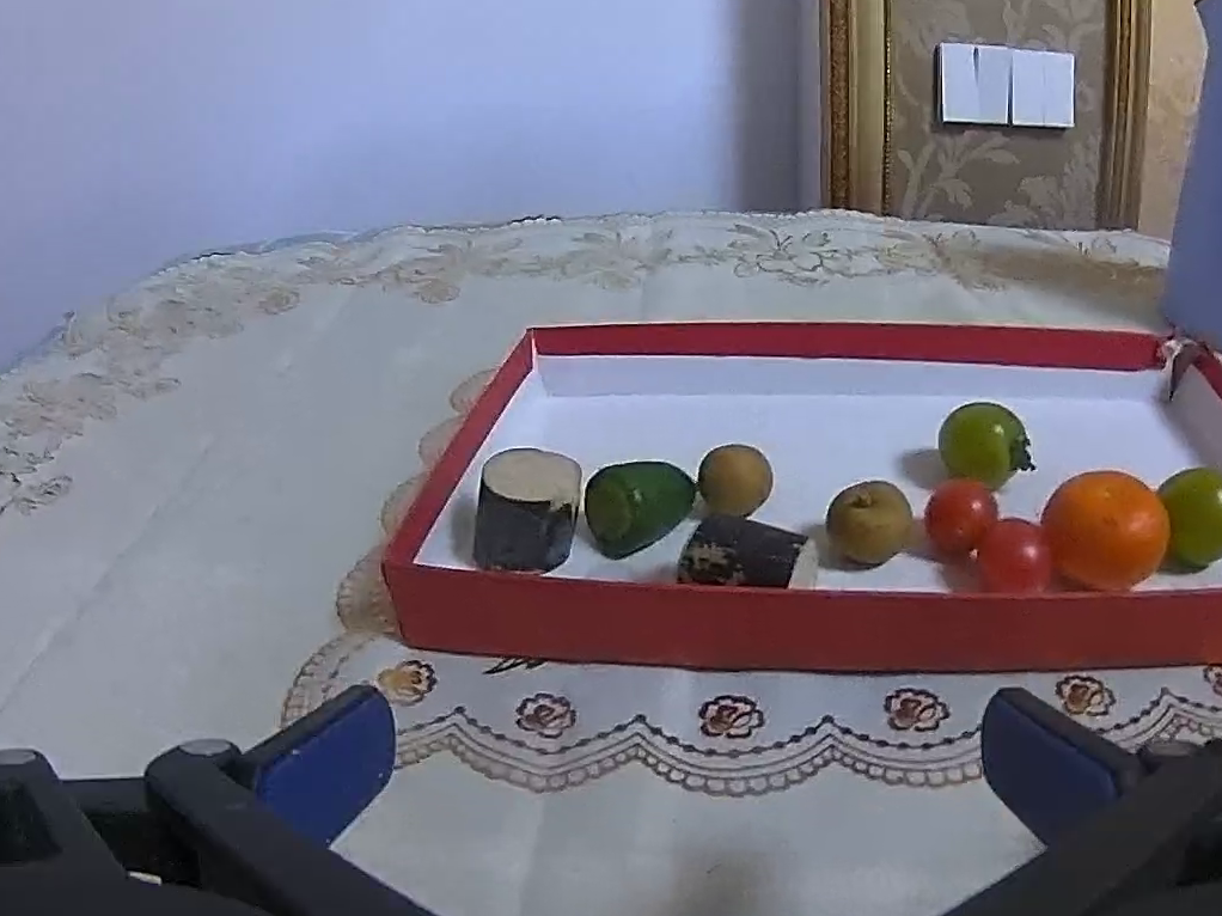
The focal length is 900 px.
After mirroring the image left-to-right, would the small brown round fruit located at (735, 478) sit to the right or left of the green tomato located at (1205, 514)?
Right.
Splitting the picture with one vertical line so the green fruit located at (640, 506) and the green tomato located at (1205, 514) land on different sides, which side gets the green tomato located at (1205, 514): right or left?
Right.
Pushing the red tray located at (871, 626) from its right side in the image, would it travel toward the edge or the middle of the photo?
The middle.
